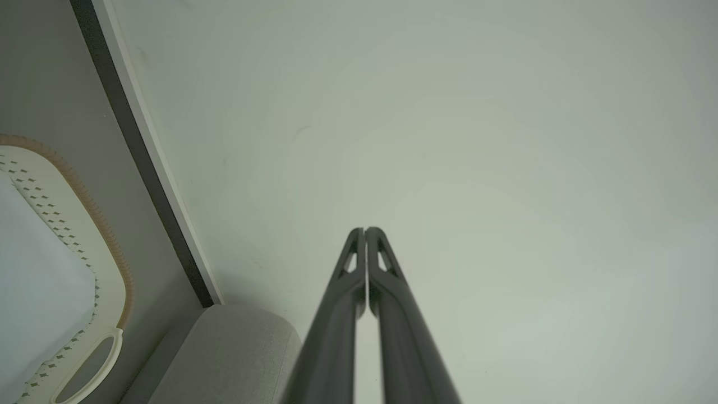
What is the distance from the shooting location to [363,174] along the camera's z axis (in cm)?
57.9

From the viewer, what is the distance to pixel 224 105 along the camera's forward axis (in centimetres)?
51.2

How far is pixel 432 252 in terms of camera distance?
2.264 feet

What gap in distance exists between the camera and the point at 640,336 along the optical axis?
0.834 meters

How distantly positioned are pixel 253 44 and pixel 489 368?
1.172 m

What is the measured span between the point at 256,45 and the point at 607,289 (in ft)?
3.373

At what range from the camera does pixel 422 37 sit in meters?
0.445

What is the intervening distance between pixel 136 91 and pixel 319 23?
36.7cm

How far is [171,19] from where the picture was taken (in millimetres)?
437

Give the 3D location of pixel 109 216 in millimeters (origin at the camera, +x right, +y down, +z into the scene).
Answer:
(-494, 5, 520)

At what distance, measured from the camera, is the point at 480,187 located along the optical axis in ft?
1.927

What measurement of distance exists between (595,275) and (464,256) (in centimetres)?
36.6

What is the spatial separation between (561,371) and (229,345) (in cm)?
111.6

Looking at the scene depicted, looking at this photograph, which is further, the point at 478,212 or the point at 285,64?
the point at 478,212

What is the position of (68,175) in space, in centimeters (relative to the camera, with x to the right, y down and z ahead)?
(-34.4, -4.5, 30.5)

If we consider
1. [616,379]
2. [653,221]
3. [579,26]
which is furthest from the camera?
[616,379]

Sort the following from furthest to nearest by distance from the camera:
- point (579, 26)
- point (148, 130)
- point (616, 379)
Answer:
point (616, 379), point (148, 130), point (579, 26)

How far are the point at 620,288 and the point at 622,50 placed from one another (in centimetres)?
62.6

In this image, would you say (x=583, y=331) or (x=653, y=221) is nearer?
(x=653, y=221)

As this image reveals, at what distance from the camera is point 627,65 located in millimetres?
449

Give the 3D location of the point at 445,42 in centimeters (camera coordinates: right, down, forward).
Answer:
(14.2, -28.4, 44.7)

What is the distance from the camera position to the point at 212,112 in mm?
520
